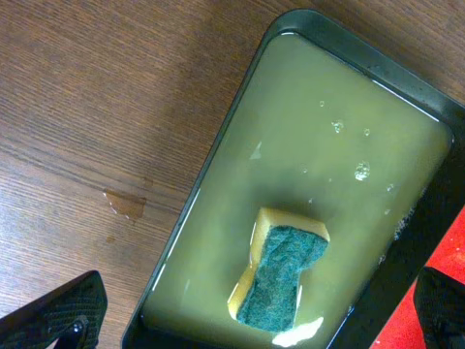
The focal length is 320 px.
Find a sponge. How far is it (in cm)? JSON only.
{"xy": [291, 237], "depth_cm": 23.1}
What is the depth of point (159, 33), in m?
0.21
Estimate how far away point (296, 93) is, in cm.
22.9
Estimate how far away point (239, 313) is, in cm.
24.3
